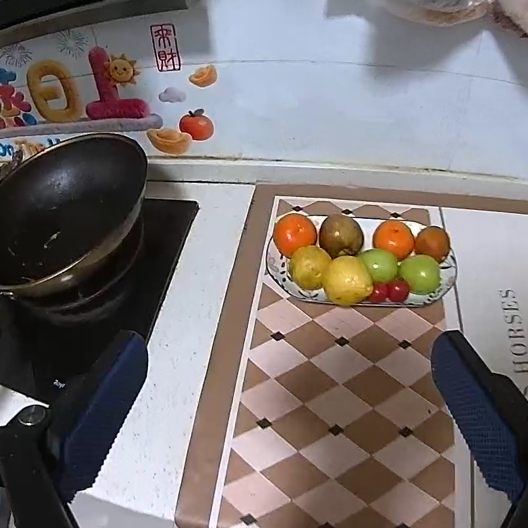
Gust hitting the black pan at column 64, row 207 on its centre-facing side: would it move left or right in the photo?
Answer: left
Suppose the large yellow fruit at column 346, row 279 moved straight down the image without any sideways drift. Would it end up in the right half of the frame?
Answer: yes
